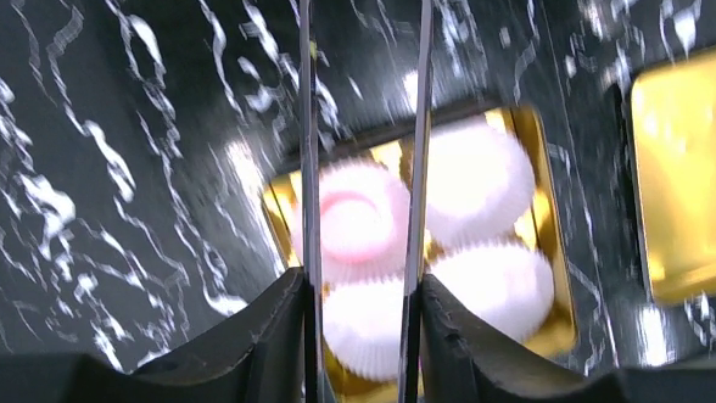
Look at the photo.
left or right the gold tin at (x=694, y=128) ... right
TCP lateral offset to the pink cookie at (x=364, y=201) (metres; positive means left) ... +0.003
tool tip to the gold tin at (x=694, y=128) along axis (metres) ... 0.183
